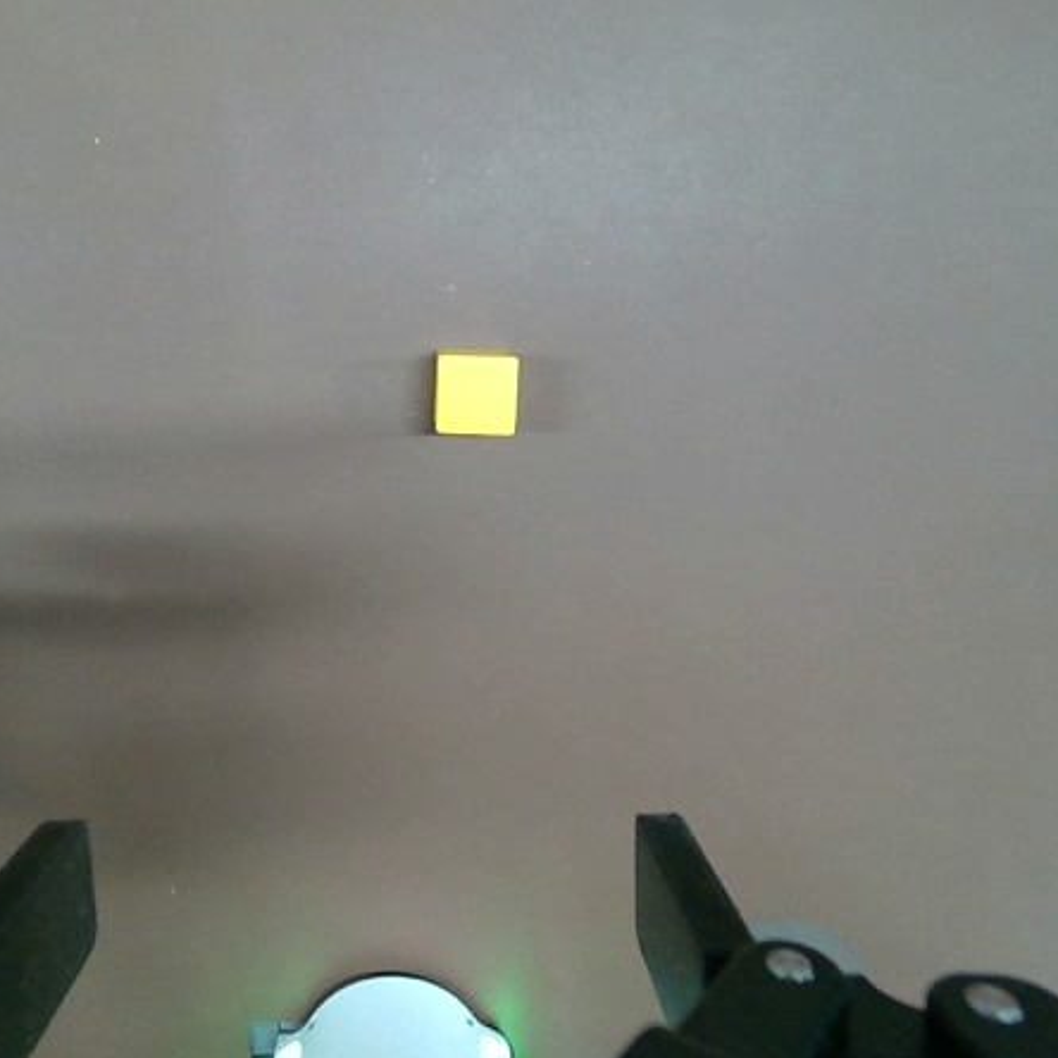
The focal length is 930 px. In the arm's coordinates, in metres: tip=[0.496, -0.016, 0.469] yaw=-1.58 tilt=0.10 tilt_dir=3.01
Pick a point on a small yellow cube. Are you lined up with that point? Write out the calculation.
Small yellow cube: at (480, 394)
Spot straight below the gripper: (410, 433)
Gap right in the picture ≈ 0.046 m
Gap up in the picture ≈ 0.029 m
Picture right, in the arm's axes = (cos(yaw), sin(yaw)) = (cos(-1.58), sin(-1.58)) = (-0.009, -1.000)
Picture up, in the arm's axes = (-sin(yaw), cos(yaw)) = (1.000, -0.009)
Move = gap right × picture right + gap up × picture up = 0.046 × (-0.009, -1.000) + 0.029 × (1.000, -0.009) = (0.029, -0.046) m
New position = tip + move = (0.496, -0.016) + (0.029, -0.046) = (0.525, -0.062) m
Length of the move = √(0.029² + (-0.046)²) = 0.054 m
Lined up (within 0.02 m)? 0.054 ≥ 0.02, so no
